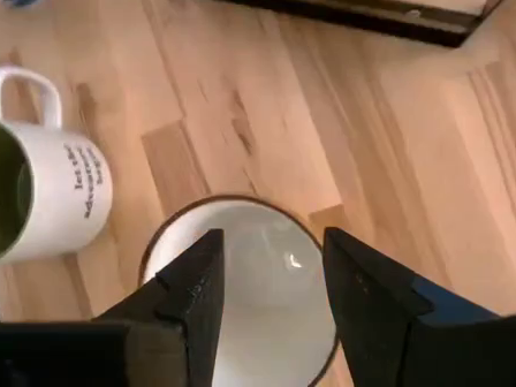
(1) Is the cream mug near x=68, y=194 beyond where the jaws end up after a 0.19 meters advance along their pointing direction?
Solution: no
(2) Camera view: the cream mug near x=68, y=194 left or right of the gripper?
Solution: left
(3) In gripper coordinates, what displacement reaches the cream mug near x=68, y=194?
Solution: left 0.125 meters, down 0.040 meters and forward 0.131 meters
